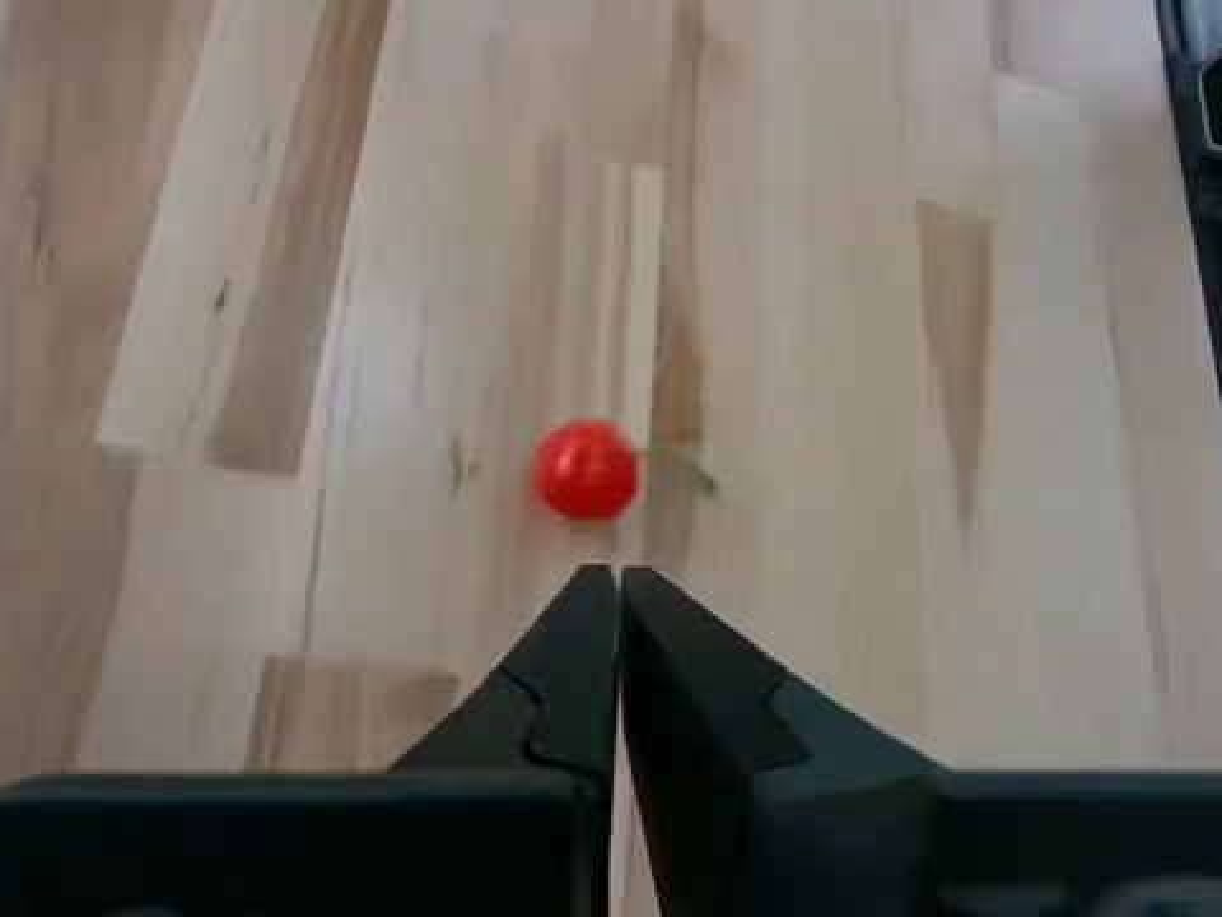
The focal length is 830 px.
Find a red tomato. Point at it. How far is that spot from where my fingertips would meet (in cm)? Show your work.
Where the fingertips would meet: at (631, 611), depth: about 11.0 cm
Red tomato: at (586, 462), depth: about 19.7 cm
Ahead = object depth - fingertip depth = 19.7 - 11.0 = 8.7 cm
Right of the fingertips: about -0.3 cm
Down from the fingertips: about -2.0 cm
Total distance = sqrt(ahead^2 + right^2 + down^2) = sqrt(8.7^2 + (-0.3)^2 + (-2.0)^2) = 8.9 cm
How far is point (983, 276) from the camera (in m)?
0.28
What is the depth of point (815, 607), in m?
0.22
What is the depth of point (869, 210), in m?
0.27
